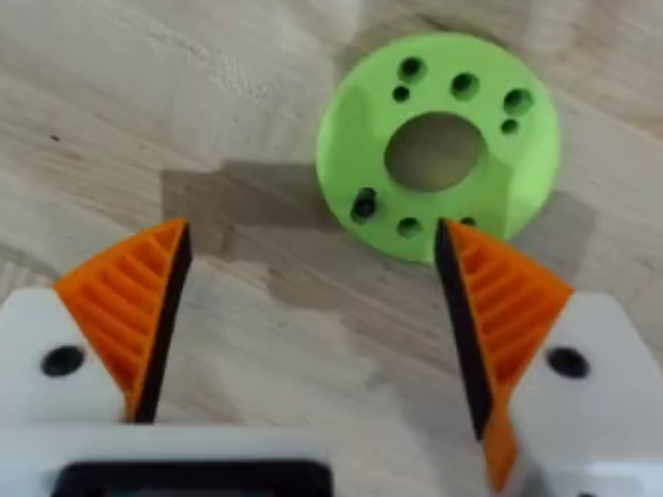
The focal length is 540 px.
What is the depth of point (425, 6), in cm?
19.9
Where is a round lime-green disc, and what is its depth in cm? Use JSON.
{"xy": [436, 73], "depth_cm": 18.8}
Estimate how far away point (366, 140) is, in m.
0.200
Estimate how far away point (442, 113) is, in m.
0.211
